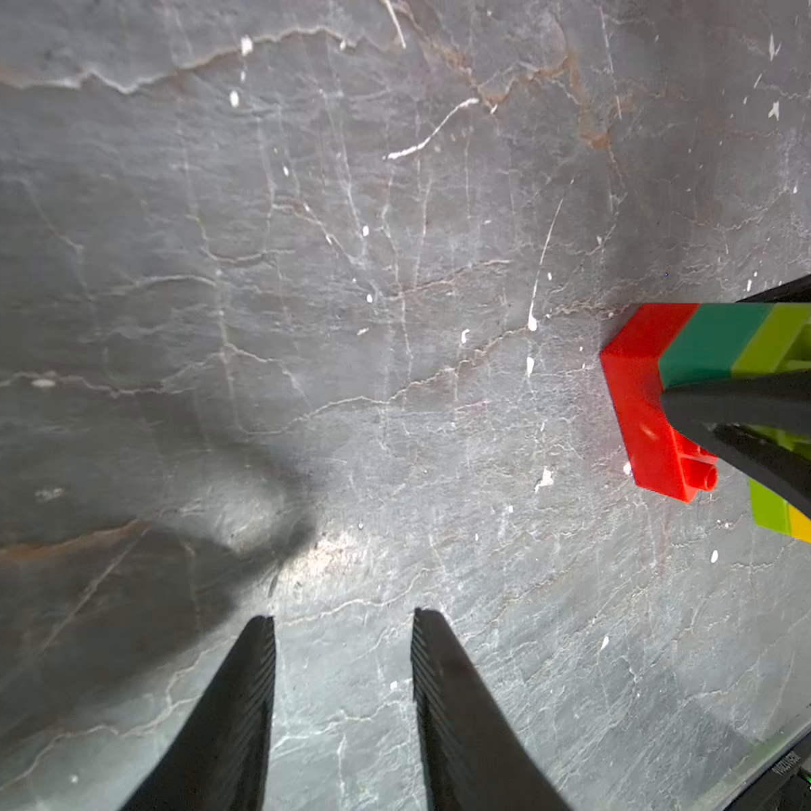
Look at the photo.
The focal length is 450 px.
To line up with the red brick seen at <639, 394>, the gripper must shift right.
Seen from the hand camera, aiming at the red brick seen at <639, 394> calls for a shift up.
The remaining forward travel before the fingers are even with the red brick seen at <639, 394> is 7.9cm.
